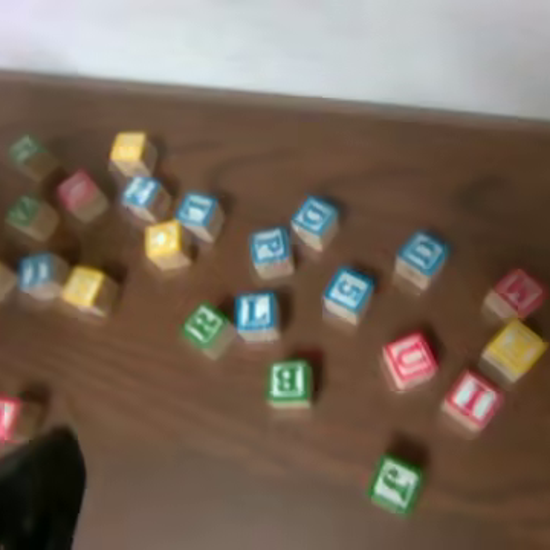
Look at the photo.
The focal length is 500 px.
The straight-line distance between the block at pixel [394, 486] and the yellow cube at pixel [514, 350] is 5 inches.
